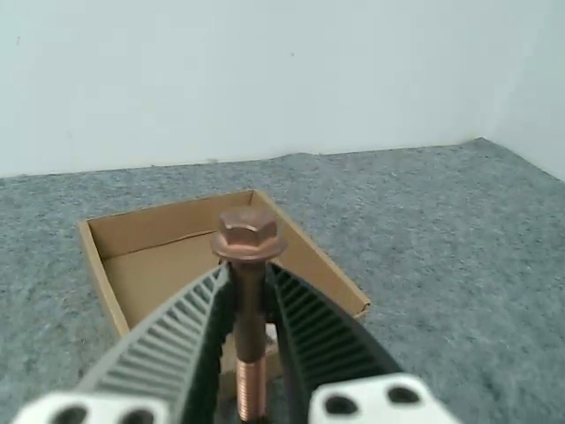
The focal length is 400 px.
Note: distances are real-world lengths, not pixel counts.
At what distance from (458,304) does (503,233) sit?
0.14m

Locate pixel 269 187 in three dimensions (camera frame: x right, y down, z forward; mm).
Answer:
(-14, -31, 444)

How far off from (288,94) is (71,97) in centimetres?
23.2

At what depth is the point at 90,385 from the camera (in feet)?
0.26

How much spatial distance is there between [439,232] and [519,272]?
8.1 cm

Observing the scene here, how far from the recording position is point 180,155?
1.532ft

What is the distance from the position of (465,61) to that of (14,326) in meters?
0.60

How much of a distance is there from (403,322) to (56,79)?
14.54 inches

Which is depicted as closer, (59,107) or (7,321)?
(7,321)

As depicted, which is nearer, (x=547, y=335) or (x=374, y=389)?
(x=374, y=389)

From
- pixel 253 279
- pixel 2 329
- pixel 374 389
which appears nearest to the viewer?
pixel 374 389

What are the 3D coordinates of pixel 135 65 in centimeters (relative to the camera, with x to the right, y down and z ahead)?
(-14.1, -14.4, 38.6)

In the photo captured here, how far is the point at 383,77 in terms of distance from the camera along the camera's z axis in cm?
52.3

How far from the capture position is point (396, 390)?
75 millimetres

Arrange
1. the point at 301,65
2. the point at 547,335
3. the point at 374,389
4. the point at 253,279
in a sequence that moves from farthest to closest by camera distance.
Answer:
1. the point at 301,65
2. the point at 547,335
3. the point at 253,279
4. the point at 374,389

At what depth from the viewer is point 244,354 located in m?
0.13

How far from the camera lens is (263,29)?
0.42 metres

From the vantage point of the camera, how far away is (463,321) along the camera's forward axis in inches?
12.75

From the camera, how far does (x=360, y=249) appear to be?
37.9cm

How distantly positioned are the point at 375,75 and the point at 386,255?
0.26 meters

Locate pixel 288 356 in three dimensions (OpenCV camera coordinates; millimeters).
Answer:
(1, 33, 92)

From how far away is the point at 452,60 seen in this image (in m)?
0.56
